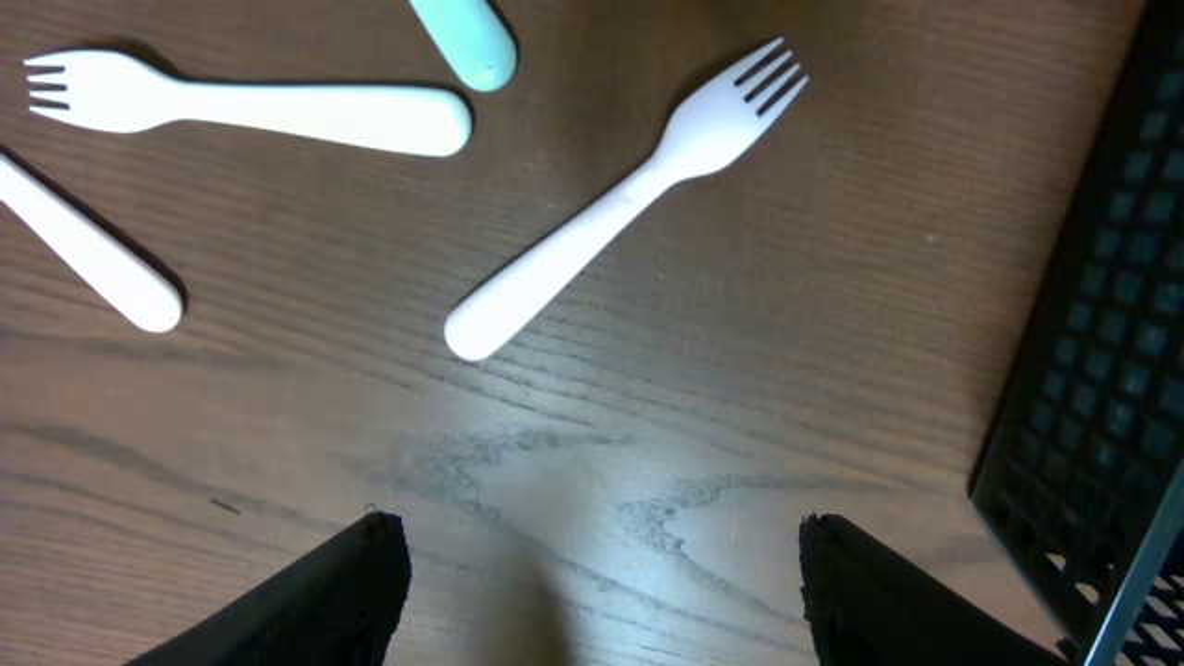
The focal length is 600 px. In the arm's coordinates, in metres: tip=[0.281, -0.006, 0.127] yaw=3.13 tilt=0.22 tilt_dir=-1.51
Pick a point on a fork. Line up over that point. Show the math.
Fork: pixel (722, 119)
Going straight down, the gripper lands at: (601, 337)
Offset right in the image ≈ 0.040 m
Offset up in the image ≈ 0.078 m
Image right, in the arm's axes = (cos(yaw), sin(yaw)) = (cos(3.13), sin(3.13)) = (-1.000, 0.012)
Image up, in the arm's axes = (-sin(yaw), cos(yaw)) = (-0.012, -1.000)
Move = offset right * image right + offset up * image up = 0.040 * (-1.000, 0.012) + 0.078 * (-0.012, -1.000) = (-0.041, -0.078) m
New position = tip + move = (0.281, -0.006) + (-0.041, -0.078) = (0.240, -0.084) m
Length of the move = sqrt((-0.041)^2 + (-0.078)^2) = 0.088 m
Lined up already (within 0.02 m)? 0.088 >= 0.02, so no
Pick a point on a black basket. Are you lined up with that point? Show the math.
Black basket: pixel (1079, 480)
Going straight down, the gripper lands at: (601, 337)
Offset right in the image ≈ 0.149 m
Offset up in the image ≈ -0.031 m
Image right, in the arm's axes = (cos(yaw), sin(yaw)) = (cos(3.13), sin(3.13)) = (-1.000, 0.012)
Image up, in the arm's axes = (-sin(yaw), cos(yaw)) = (-0.012, -1.000)
Move = offset right * image right + offset up * image up = 0.149 * (-1.000, 0.012) + (-0.031) * (-0.012, -1.000) = (-0.149, 0.033) m
New position = tip + move = (0.281, -0.006) + (-0.149, 0.033) = (0.132, 0.027) m
Length of the move = sqrt((-0.149)^2 + 0.033^2) = 0.153 m
Lined up (within 0.02 m)? 0.153 >= 0.02, so no
